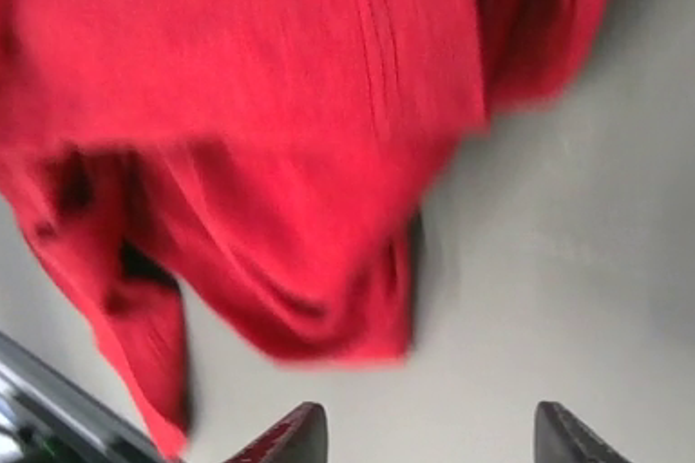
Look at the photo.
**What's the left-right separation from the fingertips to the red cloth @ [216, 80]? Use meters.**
left by 0.052 meters

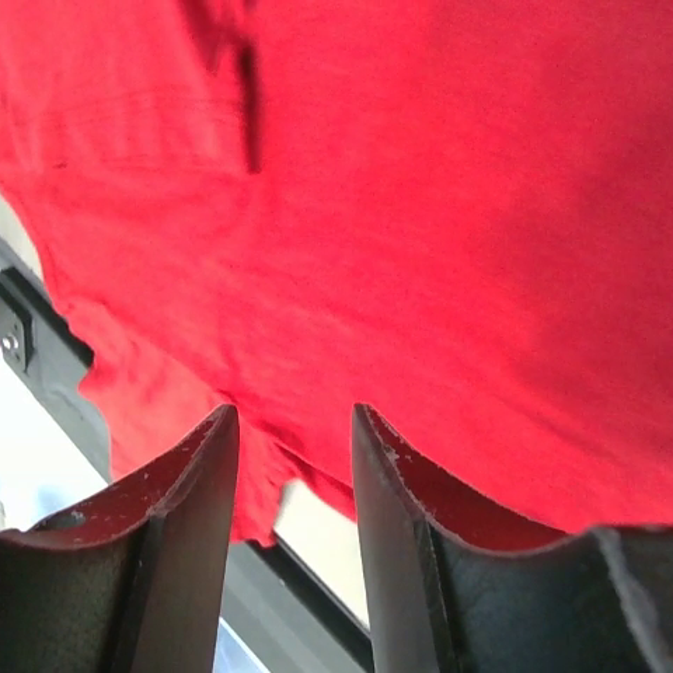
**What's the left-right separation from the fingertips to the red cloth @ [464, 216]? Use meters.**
right by 0.052 meters

